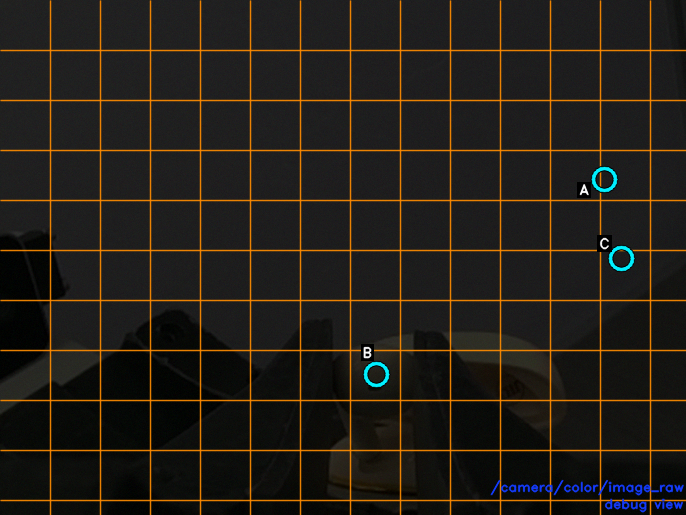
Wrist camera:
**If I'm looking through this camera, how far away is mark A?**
0.77 m

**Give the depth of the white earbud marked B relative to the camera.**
0.14 m

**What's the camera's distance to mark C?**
0.81 m

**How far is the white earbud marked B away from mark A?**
0.69 m

